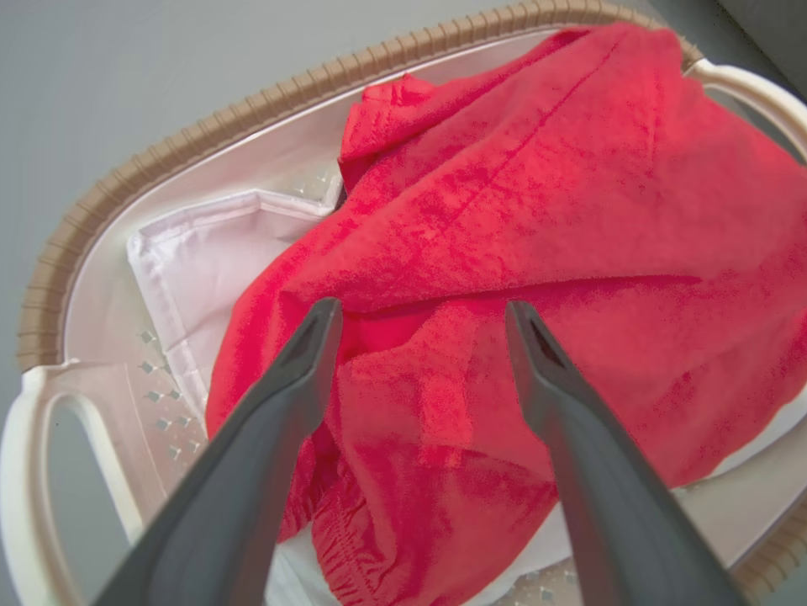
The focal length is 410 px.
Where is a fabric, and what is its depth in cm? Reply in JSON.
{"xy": [566, 188], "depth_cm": 11.9}
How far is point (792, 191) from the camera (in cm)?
12.3
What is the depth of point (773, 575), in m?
0.126
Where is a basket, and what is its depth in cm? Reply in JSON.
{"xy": [764, 510], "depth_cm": 15.0}
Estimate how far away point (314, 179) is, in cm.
20.1
